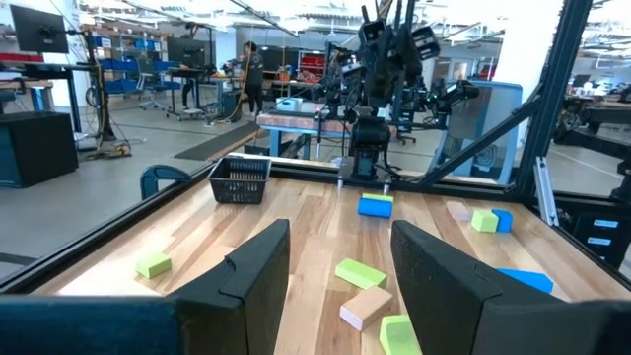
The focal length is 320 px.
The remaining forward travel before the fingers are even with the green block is 25.1 centimetres.
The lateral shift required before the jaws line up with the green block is 4.4 centimetres right.
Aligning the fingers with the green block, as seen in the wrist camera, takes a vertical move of 19.9 centimetres down.
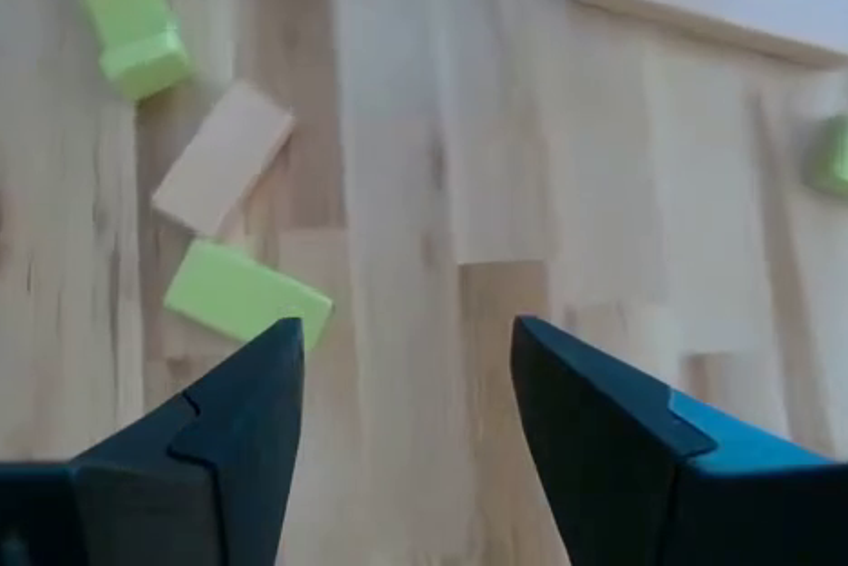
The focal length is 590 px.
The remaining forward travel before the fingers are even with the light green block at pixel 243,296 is 12.1 centimetres.
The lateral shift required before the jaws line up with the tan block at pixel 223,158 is 6.6 centimetres left.
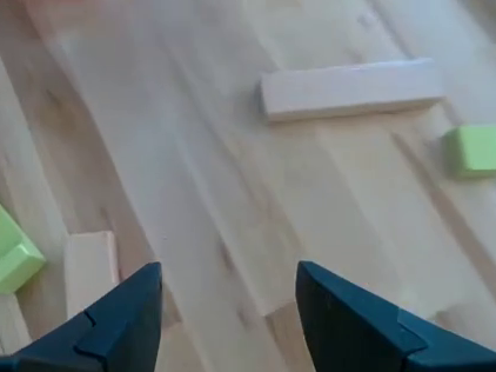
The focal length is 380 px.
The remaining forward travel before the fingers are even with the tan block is 10.5 centimetres.
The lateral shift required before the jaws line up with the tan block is 7.6 centimetres left.
